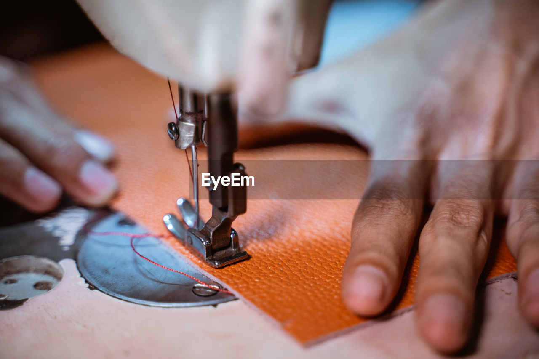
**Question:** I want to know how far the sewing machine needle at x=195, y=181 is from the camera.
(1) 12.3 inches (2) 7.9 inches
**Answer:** 2

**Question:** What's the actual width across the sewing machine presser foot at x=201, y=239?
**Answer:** 0.5 inches

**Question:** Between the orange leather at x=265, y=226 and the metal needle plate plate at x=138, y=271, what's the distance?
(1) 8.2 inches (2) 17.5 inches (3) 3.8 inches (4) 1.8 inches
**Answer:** 4

